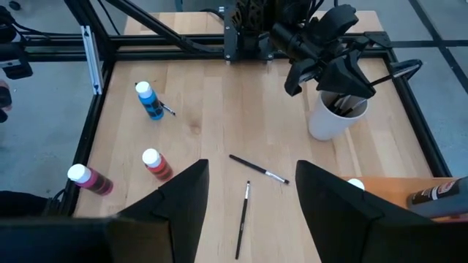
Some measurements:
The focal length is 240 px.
Q1. Not the length, the width: how wide is the red paint bottle at (88,179)? I need it in cm. Round it. Leave out the unit.
A1. 3

Q2. What depth does the camera see the white cup at (329,124) at? I need it in cm. Round it. Leave out the unit.
A2. 44

